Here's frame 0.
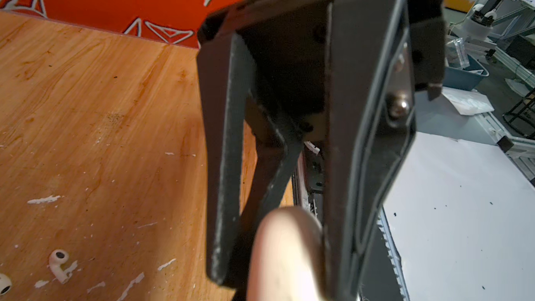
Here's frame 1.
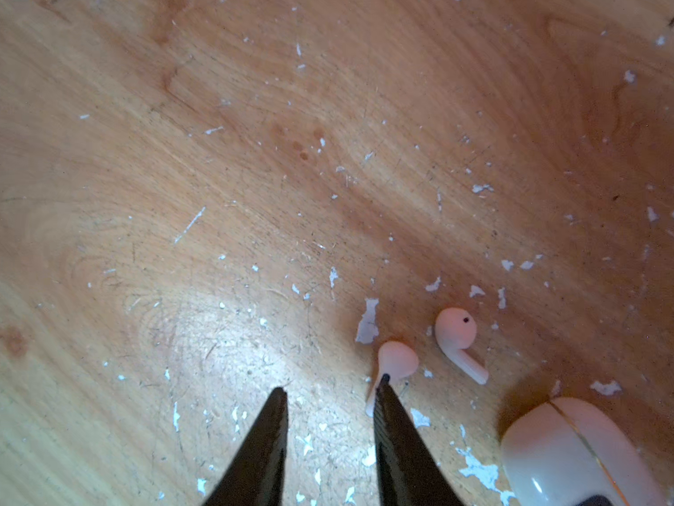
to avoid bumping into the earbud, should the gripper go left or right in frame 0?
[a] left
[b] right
b
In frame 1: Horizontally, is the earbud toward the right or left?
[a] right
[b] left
a
